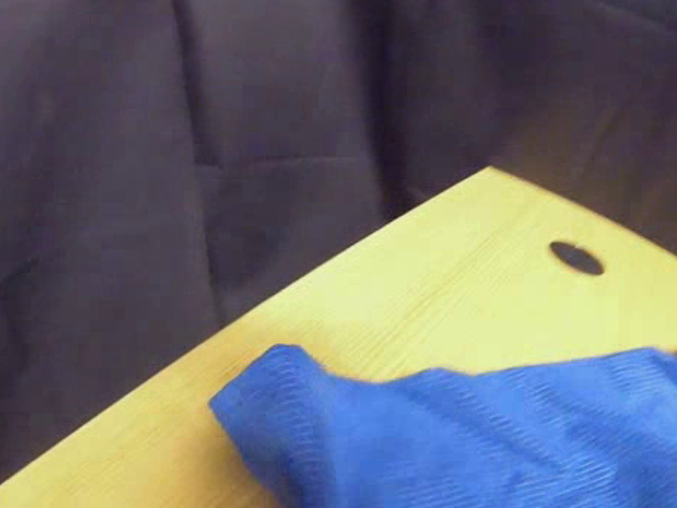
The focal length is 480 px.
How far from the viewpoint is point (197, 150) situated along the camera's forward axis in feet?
1.915

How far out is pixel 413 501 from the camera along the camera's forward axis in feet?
0.523

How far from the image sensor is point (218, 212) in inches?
25.22

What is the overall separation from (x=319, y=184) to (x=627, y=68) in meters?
0.446

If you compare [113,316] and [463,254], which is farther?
[113,316]

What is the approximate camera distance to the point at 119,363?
1.968 ft

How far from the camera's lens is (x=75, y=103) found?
443mm

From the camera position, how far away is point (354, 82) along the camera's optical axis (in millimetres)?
593

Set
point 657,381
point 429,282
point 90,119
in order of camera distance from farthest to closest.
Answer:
point 90,119 > point 429,282 > point 657,381

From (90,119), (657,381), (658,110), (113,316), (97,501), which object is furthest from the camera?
(113,316)

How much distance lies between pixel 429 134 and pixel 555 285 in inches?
12.81

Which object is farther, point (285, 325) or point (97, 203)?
point (97, 203)

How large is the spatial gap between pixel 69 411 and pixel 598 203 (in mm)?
759

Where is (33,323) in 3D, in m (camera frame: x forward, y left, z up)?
(0.489, 0.376, -0.075)

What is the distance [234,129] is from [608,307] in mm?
486

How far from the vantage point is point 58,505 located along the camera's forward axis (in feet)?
0.486

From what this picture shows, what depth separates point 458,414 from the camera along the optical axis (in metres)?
0.202

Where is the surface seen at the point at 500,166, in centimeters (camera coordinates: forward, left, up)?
(55.2, -19.5, 13.1)

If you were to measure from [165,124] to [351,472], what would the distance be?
1.662 ft

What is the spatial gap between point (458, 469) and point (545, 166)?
44.6cm

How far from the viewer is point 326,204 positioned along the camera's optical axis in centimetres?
69.8

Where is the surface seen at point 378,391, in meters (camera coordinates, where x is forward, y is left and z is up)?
(0.210, -0.019, -0.072)
